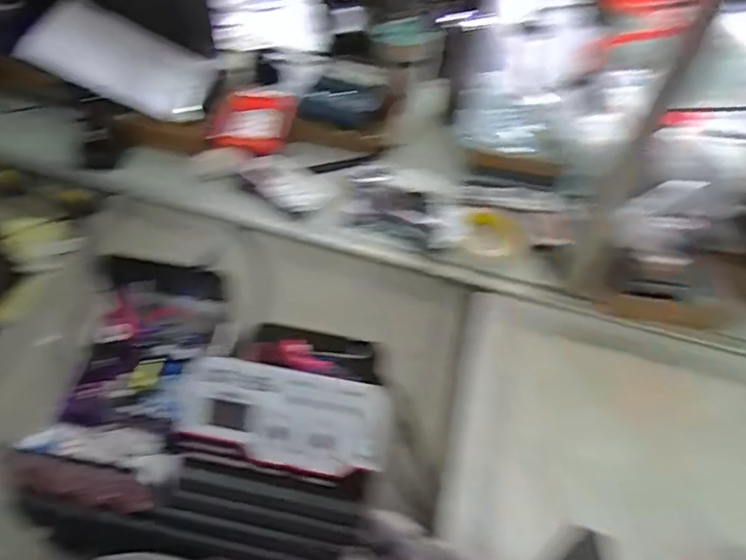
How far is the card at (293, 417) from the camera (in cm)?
44.1
